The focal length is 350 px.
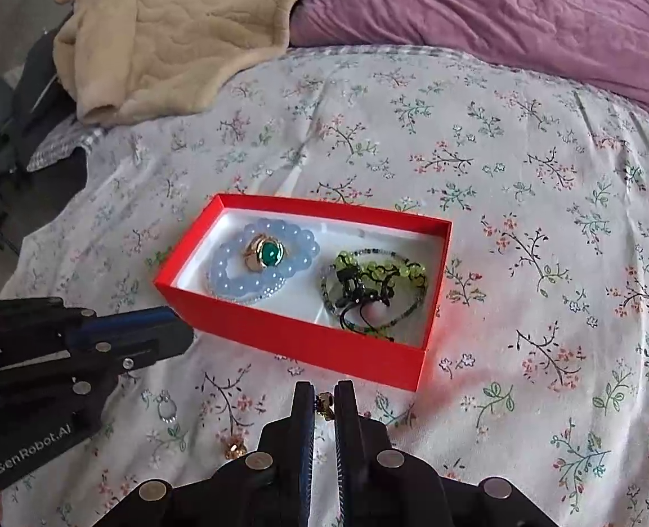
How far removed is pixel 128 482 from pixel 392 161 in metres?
0.36

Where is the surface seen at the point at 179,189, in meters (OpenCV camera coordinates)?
(-0.169, -0.090, 0.377)

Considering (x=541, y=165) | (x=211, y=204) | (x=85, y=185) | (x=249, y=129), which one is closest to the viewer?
(x=211, y=204)

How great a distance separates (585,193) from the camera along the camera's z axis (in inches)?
10.18

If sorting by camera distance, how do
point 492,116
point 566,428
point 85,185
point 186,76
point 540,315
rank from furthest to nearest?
point 85,185 > point 186,76 > point 492,116 > point 540,315 > point 566,428

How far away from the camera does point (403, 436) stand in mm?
174

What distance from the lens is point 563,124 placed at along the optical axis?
0.968 ft

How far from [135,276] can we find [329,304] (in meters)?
0.21

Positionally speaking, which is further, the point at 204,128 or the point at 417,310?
the point at 204,128

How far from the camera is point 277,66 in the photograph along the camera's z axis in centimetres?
48.7

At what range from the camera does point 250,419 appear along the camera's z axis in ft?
0.66

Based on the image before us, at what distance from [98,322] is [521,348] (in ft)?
0.80

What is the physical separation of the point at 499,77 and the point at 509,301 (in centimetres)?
32.5

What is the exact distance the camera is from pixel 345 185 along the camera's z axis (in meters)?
0.32

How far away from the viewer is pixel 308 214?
0.820 feet

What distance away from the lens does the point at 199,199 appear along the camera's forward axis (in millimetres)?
355

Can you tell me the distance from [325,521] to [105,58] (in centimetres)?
89.0

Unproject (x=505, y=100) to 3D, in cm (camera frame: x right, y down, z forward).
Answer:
(20.6, -19.5, 33.1)

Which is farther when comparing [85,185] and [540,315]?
[85,185]

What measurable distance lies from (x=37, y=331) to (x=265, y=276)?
143 mm

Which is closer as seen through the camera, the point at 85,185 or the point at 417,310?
the point at 417,310

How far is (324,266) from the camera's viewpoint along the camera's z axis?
228 mm

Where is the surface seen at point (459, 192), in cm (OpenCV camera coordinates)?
(11.9, -6.6, 29.0)
